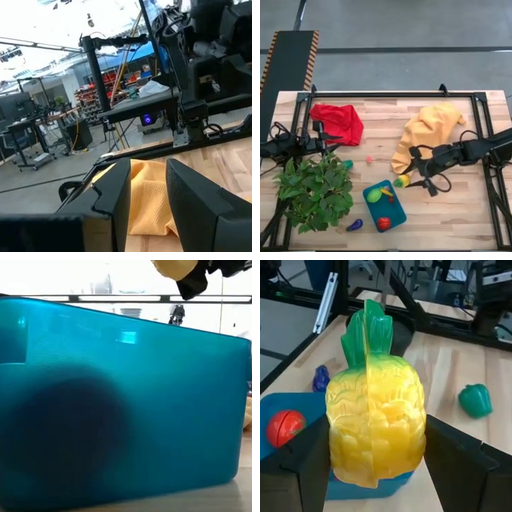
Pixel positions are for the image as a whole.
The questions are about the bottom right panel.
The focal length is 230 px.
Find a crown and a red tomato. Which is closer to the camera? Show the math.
Crown: at (367, 326), depth ≈ 10.3 cm
Red tomato: at (284, 428), depth ≈ 28.7 cm
Comparison: 10.3 < 28.7
Closer: crown
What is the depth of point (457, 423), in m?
0.365
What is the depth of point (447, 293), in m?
2.426
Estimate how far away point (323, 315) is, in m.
0.549
